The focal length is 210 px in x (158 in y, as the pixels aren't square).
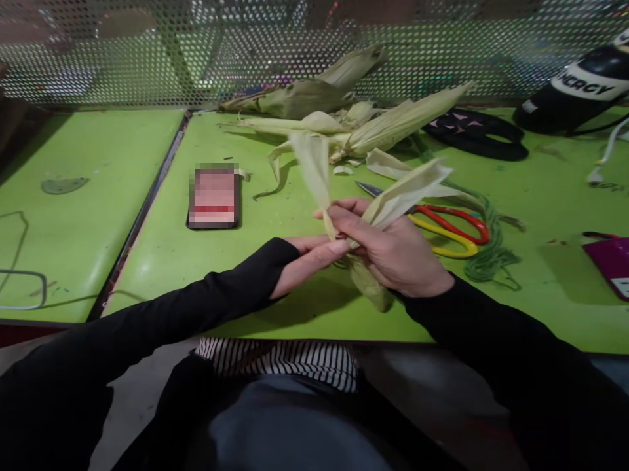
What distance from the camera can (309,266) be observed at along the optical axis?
0.554ft

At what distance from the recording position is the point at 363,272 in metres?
0.21

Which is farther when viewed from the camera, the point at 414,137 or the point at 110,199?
the point at 414,137

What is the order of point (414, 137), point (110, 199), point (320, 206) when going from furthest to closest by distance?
point (414, 137) > point (110, 199) > point (320, 206)

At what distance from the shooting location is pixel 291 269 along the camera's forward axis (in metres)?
0.17

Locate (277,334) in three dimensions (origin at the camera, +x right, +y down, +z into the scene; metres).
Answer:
(-0.041, 0.144, 0.227)

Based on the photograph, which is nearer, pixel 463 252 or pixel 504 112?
pixel 463 252

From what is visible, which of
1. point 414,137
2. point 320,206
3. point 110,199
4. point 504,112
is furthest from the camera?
point 504,112

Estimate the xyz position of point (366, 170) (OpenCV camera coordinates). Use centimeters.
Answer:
(8.6, -15.4, 40.5)

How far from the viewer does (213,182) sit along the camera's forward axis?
12.38 inches

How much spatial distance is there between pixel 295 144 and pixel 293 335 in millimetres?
246

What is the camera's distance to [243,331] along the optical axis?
219 millimetres

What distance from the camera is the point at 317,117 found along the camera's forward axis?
13.60 inches

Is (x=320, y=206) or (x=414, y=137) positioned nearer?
(x=320, y=206)

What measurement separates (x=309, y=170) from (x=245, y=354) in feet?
1.71

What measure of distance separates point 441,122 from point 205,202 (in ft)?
1.74

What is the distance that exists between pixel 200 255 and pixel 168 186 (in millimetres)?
188

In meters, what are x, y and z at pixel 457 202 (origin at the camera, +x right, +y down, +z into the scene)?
(0.212, -0.068, 0.391)

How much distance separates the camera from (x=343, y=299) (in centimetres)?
27.3

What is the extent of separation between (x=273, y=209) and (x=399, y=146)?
31.3 centimetres

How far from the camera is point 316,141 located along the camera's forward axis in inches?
6.66

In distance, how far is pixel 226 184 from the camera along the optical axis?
0.32m

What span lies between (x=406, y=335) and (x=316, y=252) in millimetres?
177
